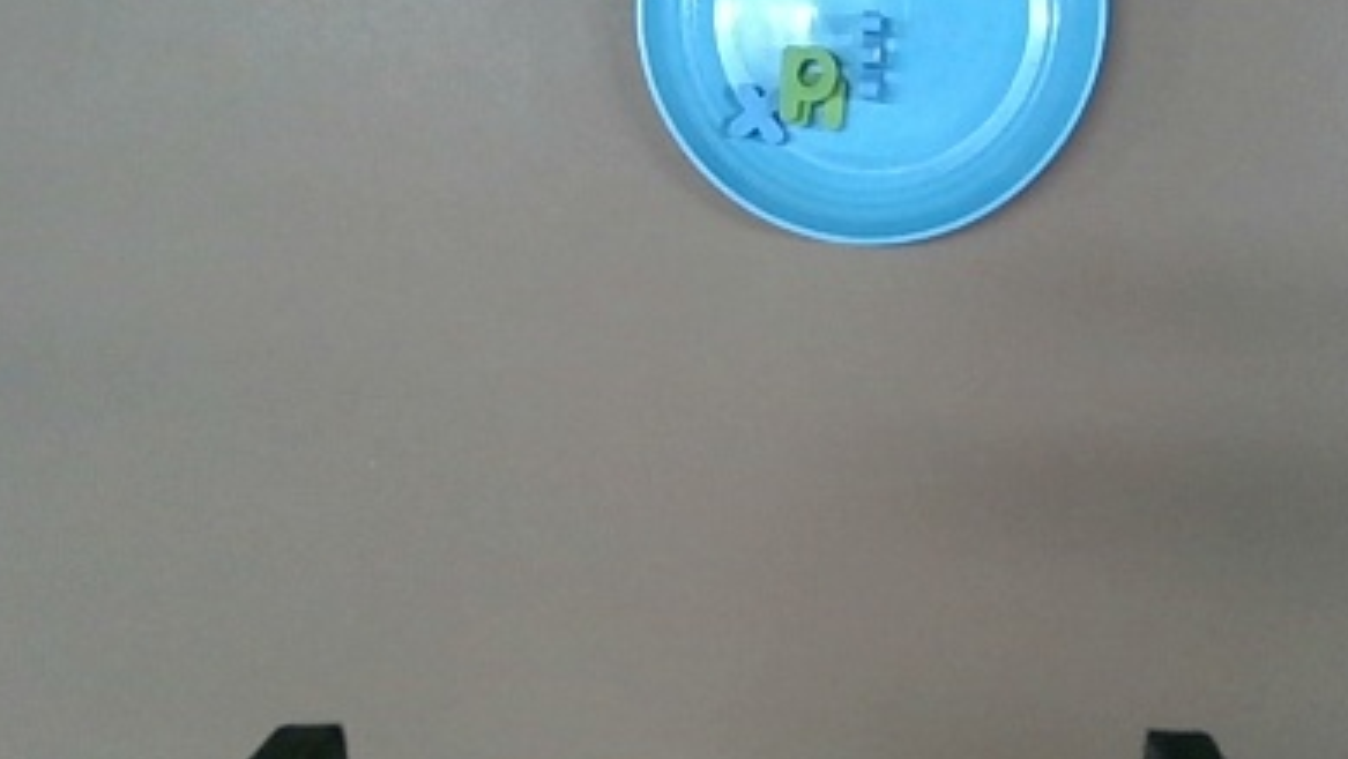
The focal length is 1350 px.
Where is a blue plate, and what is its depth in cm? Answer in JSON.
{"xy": [874, 5], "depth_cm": 58.6}
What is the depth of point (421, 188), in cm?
60.8
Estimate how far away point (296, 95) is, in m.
0.604
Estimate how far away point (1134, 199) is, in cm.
59.9
